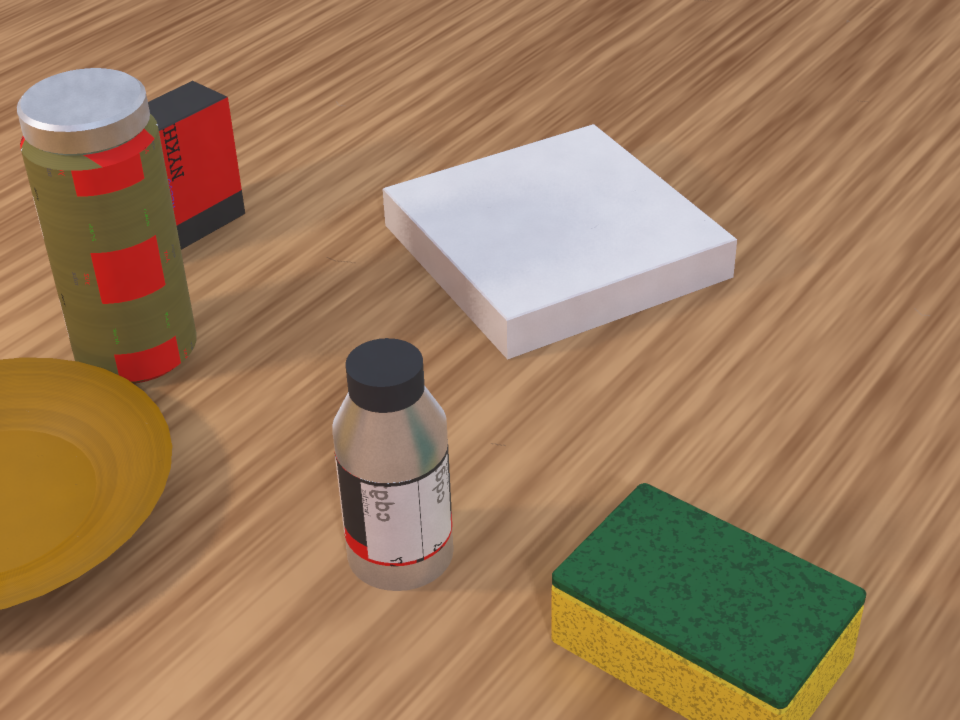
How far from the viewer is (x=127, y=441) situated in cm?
66.7

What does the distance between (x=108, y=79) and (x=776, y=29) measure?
1.701 feet

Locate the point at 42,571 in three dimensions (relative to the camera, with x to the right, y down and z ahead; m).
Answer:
(-0.183, 0.088, 0.606)

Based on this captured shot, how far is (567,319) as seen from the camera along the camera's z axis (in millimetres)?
731

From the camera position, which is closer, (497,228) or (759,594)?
(759,594)

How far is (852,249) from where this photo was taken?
2.607ft

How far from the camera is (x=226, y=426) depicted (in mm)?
693

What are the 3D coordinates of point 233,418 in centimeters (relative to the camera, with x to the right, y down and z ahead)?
(-11.8, 2.8, 69.7)

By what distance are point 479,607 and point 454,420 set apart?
0.388ft

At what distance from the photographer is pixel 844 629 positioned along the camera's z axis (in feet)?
1.774

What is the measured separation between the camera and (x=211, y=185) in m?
0.807

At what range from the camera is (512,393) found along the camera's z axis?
2.318 ft

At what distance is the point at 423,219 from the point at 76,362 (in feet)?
0.650

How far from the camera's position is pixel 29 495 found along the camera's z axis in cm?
65.3

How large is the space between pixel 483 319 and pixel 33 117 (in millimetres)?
238

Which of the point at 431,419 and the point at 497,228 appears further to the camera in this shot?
the point at 497,228

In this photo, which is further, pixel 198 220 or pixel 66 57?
pixel 66 57
